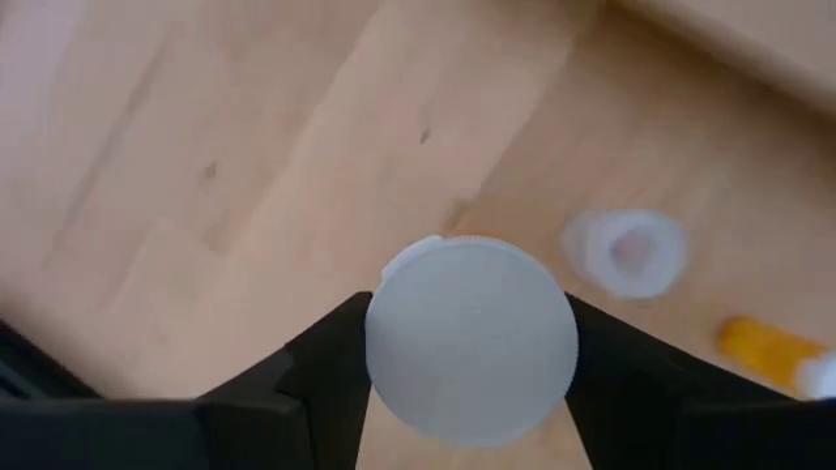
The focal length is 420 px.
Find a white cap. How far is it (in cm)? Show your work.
Pixel: (472, 330)
Opposite edges: (367, 341), (576, 341)
Size in the image = 576 − 367 = 209 px
Actual size ≈ 4.2 cm
Depth = focal length × actual size ÷ size in the image = 420 × 4.2 ÷ 209 = 8.4 cm
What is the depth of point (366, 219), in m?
0.22
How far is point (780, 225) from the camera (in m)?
0.20
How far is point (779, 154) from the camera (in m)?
0.20
